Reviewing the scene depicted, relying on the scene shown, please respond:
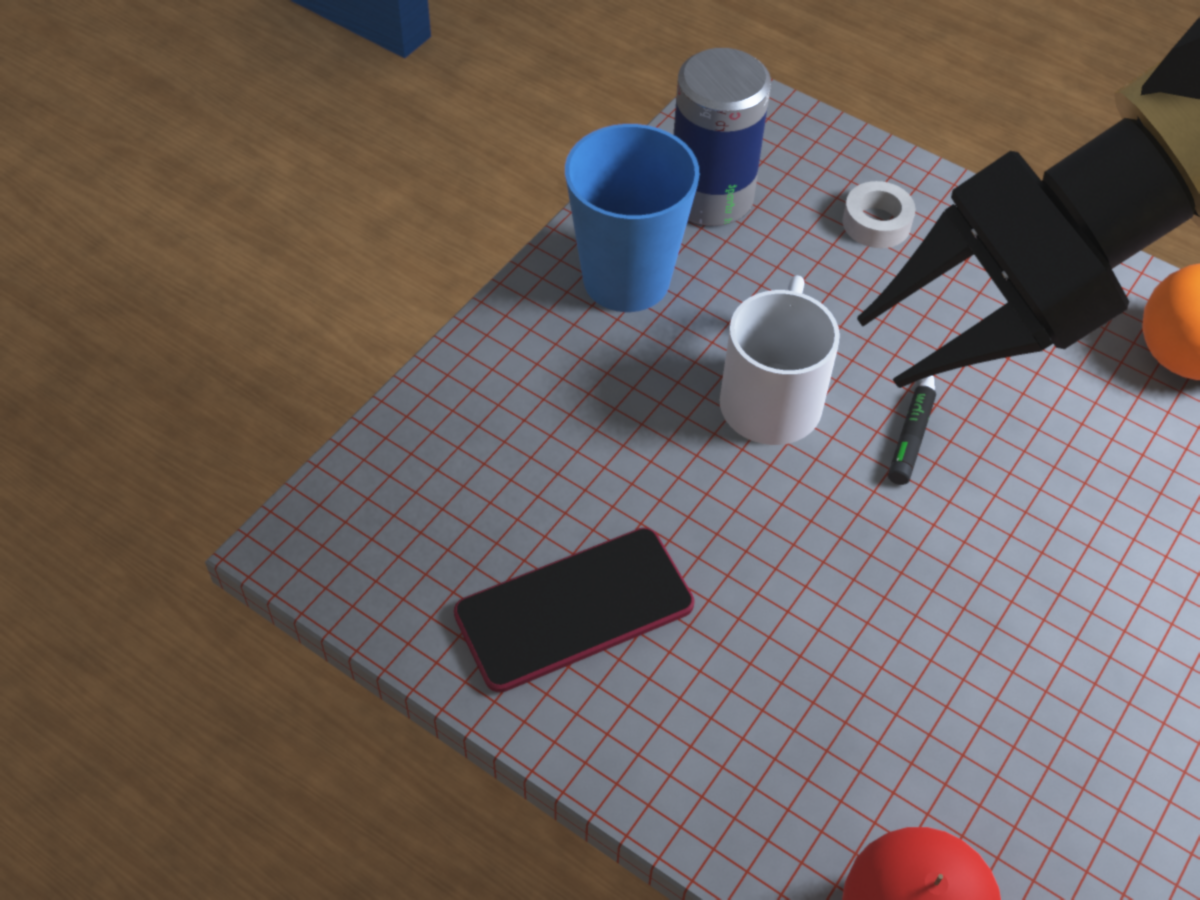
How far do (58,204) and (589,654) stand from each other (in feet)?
5.09

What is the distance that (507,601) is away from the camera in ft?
3.00

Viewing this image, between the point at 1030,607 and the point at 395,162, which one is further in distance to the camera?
the point at 395,162

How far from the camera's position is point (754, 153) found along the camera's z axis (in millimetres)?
1068

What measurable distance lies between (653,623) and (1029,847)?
0.835 ft

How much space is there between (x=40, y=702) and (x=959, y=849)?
1.25m

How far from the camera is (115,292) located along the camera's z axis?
2048 millimetres

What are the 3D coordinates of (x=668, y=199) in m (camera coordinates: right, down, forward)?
(0.049, -0.180, 1.048)

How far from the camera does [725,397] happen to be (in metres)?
1.00

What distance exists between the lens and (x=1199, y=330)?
0.99 m

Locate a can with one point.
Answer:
(722, 129)

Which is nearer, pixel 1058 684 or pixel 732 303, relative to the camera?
pixel 1058 684

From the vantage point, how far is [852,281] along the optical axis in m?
1.09

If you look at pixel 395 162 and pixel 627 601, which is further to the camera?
pixel 395 162

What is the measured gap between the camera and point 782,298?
0.98m

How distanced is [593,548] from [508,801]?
0.77 metres

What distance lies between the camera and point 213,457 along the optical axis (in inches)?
74.39

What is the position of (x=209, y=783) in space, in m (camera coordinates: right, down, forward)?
(-0.437, 0.373, 1.634)
